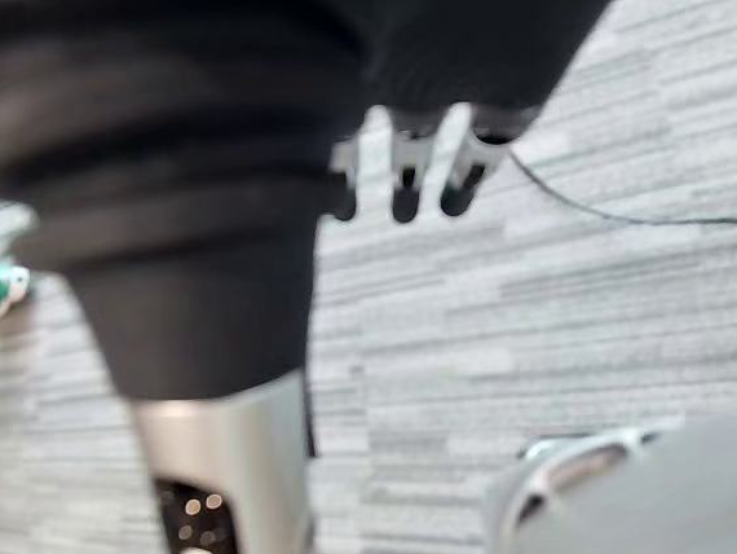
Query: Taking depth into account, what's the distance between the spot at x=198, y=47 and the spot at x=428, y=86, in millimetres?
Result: 48 millimeters.
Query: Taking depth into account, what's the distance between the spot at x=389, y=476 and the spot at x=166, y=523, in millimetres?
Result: 617 millimeters.
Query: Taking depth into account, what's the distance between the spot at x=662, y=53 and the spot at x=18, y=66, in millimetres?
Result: 811 millimeters.
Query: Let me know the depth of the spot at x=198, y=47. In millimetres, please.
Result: 38 millimeters.
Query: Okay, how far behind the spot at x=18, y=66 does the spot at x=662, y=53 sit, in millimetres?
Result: 588 millimeters.
